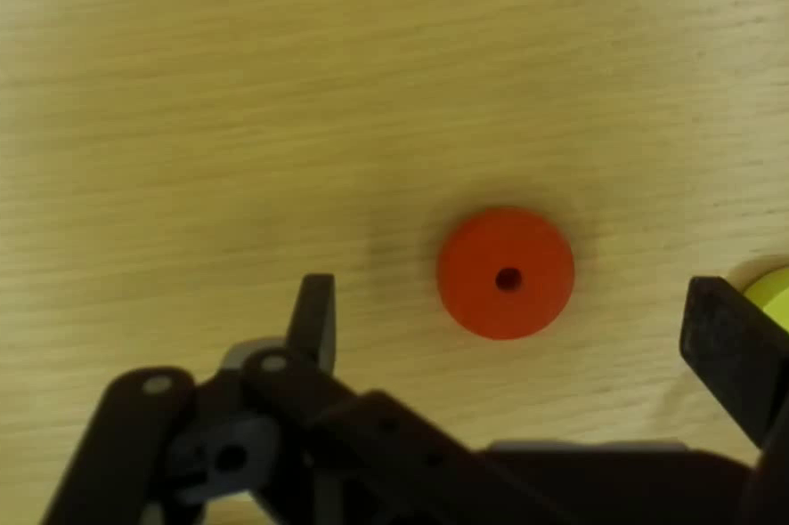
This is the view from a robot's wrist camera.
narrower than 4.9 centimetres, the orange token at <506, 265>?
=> Yes
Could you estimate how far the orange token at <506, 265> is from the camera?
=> 172 millimetres
